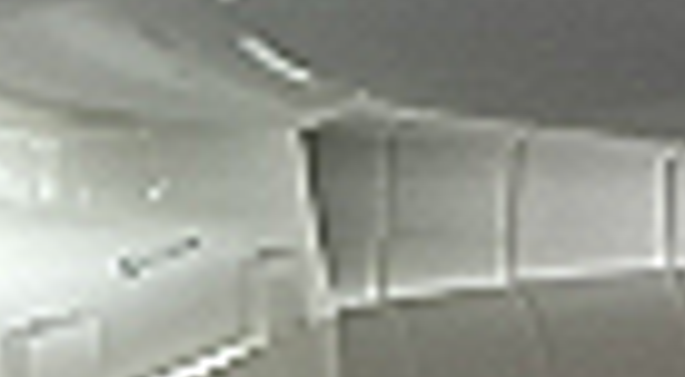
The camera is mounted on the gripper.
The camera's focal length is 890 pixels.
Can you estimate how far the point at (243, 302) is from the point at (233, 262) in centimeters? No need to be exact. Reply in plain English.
As the crow flies, the point at (233, 262) to the point at (243, 302) is 2 cm.
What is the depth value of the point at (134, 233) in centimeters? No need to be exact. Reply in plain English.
The estimated depth of the point at (134, 233) from the camera is 35 cm.
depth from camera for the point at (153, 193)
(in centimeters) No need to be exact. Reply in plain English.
The point at (153, 193) has a depth from the camera of 36 cm.
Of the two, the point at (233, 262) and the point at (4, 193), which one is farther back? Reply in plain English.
Between the point at (233, 262) and the point at (4, 193), the more distant from the lens is the point at (233, 262).
